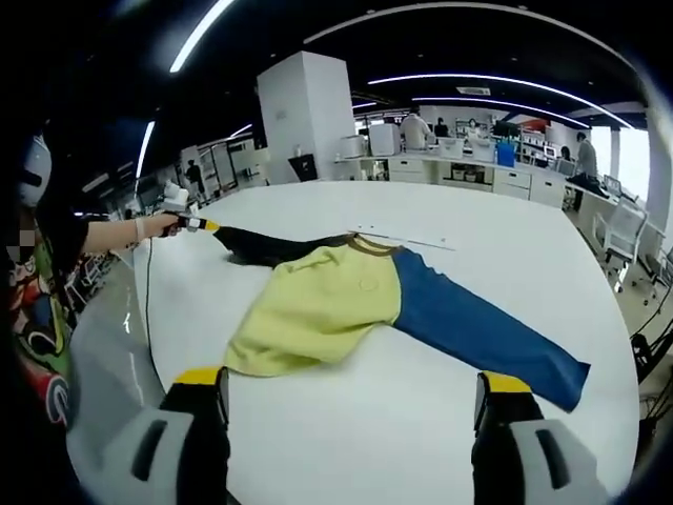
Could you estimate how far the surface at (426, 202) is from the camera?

approximately 0.75 m

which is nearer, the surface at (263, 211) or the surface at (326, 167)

the surface at (263, 211)

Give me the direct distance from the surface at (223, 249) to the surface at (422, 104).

approximately 7.23 m

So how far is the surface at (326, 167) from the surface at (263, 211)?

approximately 2.13 m

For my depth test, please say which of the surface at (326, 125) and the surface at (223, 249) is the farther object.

the surface at (326, 125)

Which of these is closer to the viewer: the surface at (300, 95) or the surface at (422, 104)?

the surface at (300, 95)

